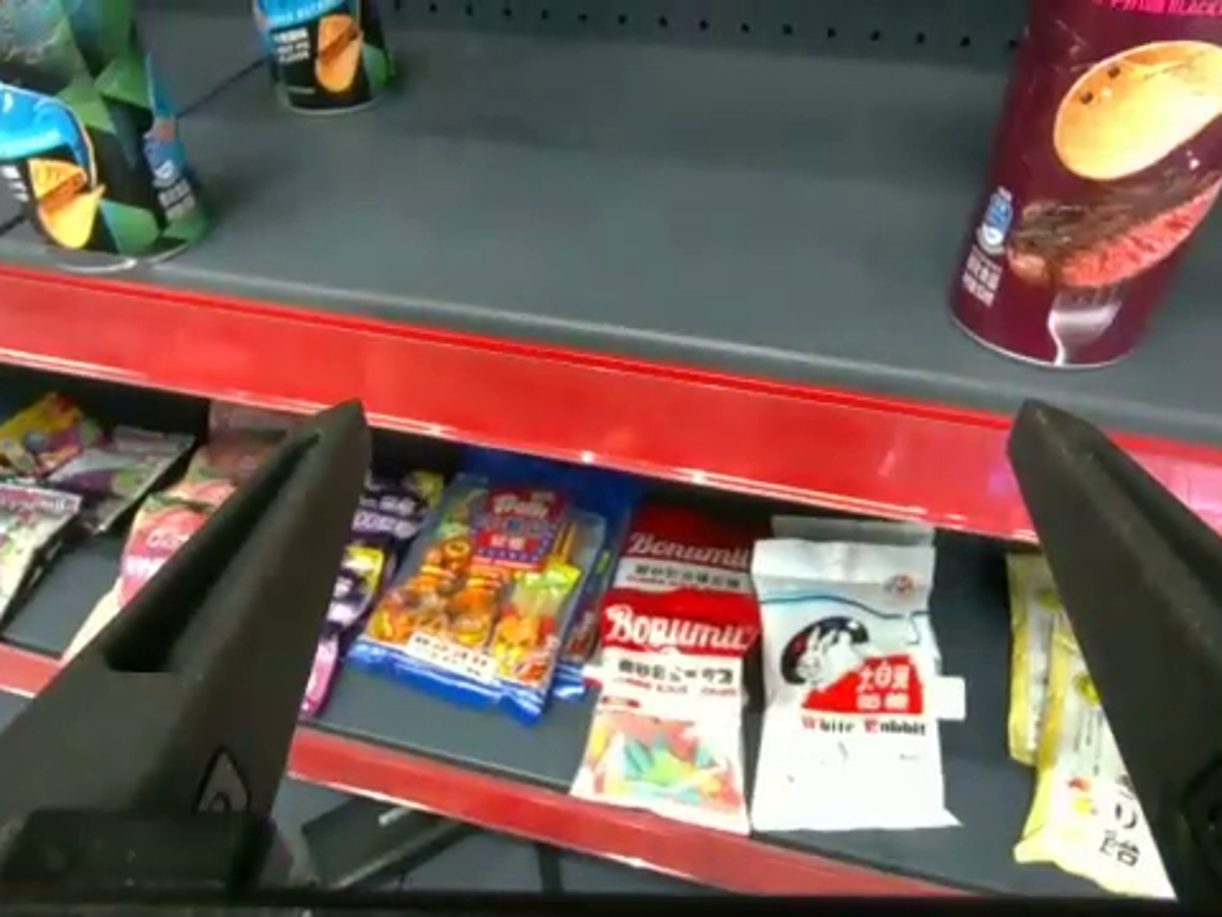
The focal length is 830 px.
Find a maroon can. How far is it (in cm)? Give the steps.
Position in the image: (1141, 87)
Edge pixels: (1010, 93), (1210, 204)
Span in pixels = √((1210 − 1010)² + (204 − 93)²) = 229 px
True span ≈ 6.5 cm
Depth = focal length × true span ÷ span in pixels = 830 × 6.5 ÷ 229 = 23.6 cm
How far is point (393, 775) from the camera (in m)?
0.63
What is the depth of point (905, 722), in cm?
58.8
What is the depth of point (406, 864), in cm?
92.0
